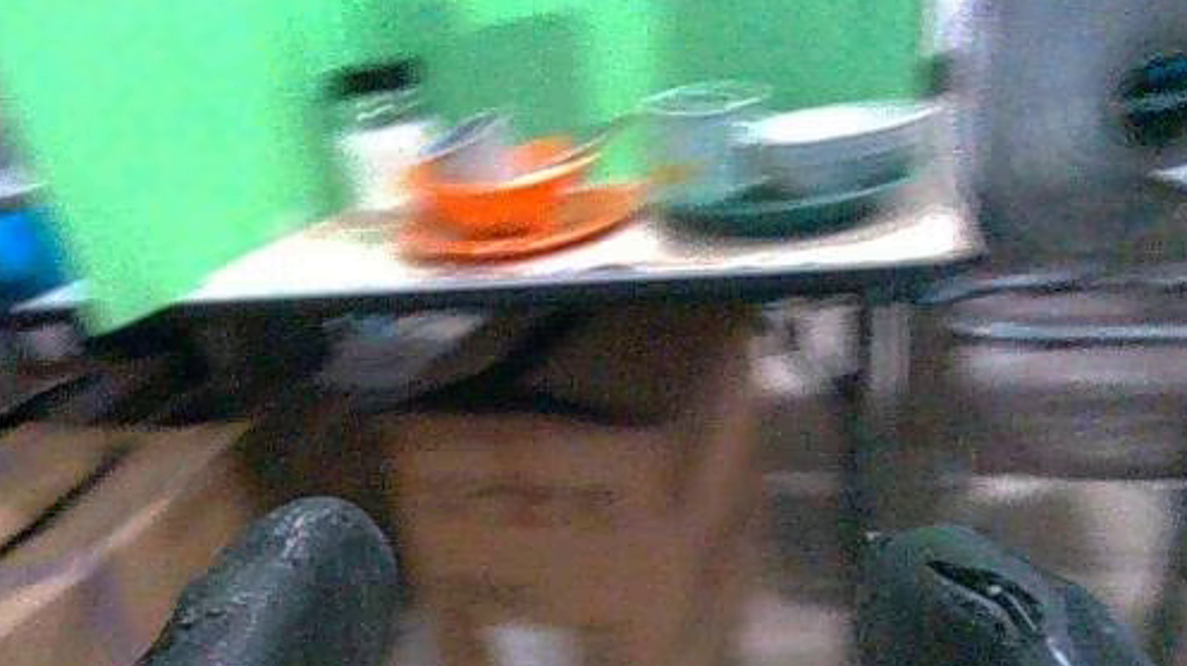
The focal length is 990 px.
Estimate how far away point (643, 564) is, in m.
0.965
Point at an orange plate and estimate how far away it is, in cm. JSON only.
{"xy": [593, 208], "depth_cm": 88.1}
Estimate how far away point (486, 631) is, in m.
1.080
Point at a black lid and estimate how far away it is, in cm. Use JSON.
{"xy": [392, 75], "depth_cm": 96.5}
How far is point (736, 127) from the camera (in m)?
0.753
